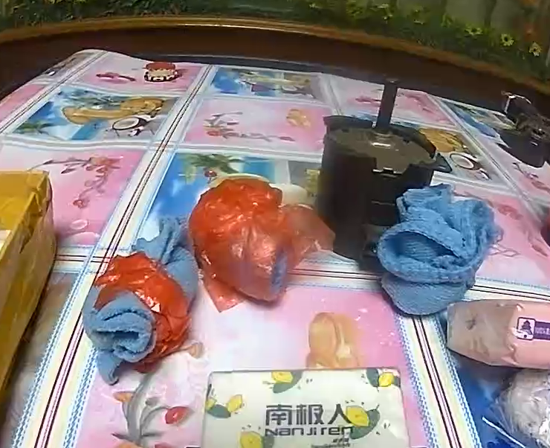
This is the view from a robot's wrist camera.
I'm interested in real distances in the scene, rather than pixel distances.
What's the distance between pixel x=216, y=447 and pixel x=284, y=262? The estimated distance from pixel x=284, y=262 to pixel x=216, y=447 is 10.8 centimetres.
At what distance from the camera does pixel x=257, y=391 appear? In this image, the depth of pixel x=257, y=391 is roughly 11.2 centimetres.
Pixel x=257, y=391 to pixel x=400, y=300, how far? The Euclidean distance from pixel x=257, y=391 to pixel x=400, y=300 measures 11.1 centimetres.
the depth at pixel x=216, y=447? The photo places pixel x=216, y=447 at a depth of 10.0 centimetres.
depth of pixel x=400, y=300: The camera sees pixel x=400, y=300 at a depth of 20.4 centimetres.
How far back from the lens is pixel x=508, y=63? Looking through the camera, pixel x=508, y=63 is about 127.6 centimetres away.
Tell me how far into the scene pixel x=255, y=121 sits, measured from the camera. The depth of pixel x=255, y=121 is 41.4 centimetres.
